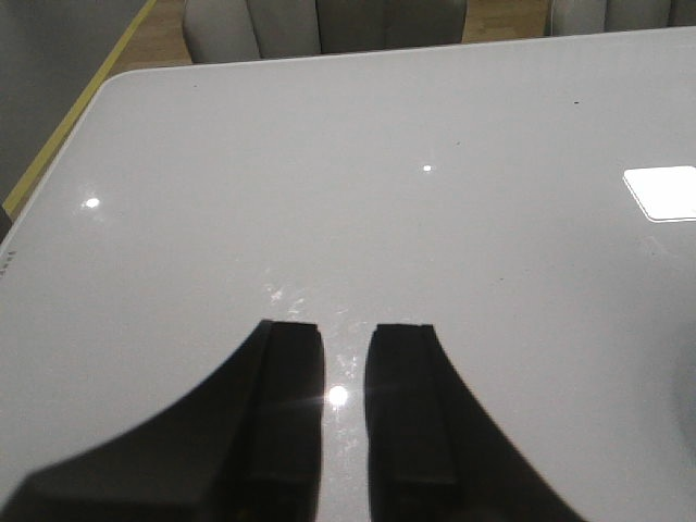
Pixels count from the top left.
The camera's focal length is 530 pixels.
Prompt: In this picture, how far from the camera is the spot at 195,245?
a) 50.8 cm b) 28.7 cm c) 16.2 cm d) 89.7 cm
Response: a

Prompt: In this picture, how far from the camera is the spot at 414,54?
a) 75.9 cm b) 38.3 cm c) 19.4 cm
Response: a

Prompt: In this picture, how far from the camera is the spot at 481,249?
a) 47.5 cm b) 32.7 cm
Response: a

Prompt: In this picture, how far from the camera is the spot at 65,346?
a) 27.4 cm b) 43.1 cm
Response: b

Prompt: In this picture, how far from the camera is the spot at 281,365?
a) 15.1 cm b) 9.8 cm c) 6.3 cm d) 23.5 cm
Response: b

